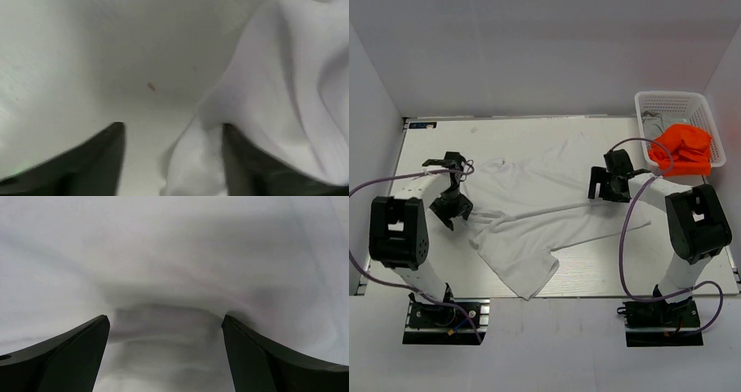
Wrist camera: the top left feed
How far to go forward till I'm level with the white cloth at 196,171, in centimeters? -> 1.0 cm in the pointing direction.
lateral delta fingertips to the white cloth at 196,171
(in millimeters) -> For the white cloth at 196,171: 15 mm to the right.
